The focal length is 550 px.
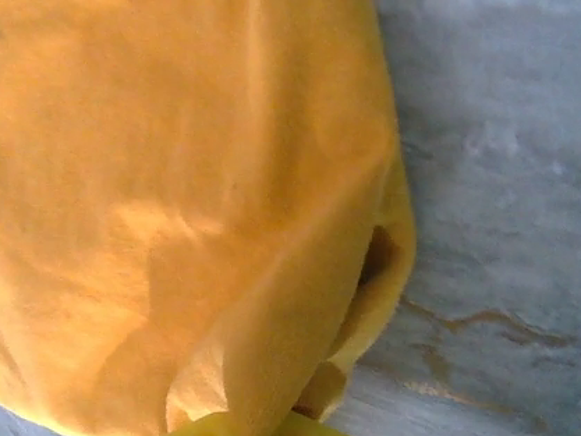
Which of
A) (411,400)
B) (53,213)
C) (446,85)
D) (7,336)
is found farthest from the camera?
(7,336)

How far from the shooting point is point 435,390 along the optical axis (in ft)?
0.323

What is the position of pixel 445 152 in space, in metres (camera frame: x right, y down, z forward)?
(0.023, -0.010, 0.085)

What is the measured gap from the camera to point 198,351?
11.3 centimetres

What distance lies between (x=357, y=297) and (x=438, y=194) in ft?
0.073

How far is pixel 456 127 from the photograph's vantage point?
8.3 centimetres

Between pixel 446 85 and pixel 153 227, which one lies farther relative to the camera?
pixel 153 227

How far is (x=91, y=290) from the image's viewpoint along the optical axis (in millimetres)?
139

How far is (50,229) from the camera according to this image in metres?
0.141

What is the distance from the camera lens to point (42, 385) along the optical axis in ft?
0.524

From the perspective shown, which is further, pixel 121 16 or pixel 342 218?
pixel 121 16

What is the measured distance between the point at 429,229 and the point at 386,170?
12 millimetres

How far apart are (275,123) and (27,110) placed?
0.078 m

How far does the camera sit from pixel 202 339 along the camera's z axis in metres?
0.117

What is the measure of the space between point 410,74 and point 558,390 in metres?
0.053

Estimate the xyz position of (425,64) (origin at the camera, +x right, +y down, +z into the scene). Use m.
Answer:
(0.020, -0.023, 0.083)

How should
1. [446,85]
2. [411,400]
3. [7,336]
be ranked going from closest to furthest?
[446,85]
[411,400]
[7,336]

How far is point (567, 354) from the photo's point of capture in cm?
8.3

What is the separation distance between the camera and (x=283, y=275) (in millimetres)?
90

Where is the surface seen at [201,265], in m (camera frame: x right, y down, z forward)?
(-0.020, 0.010, 0.117)

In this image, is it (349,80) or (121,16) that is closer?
(349,80)
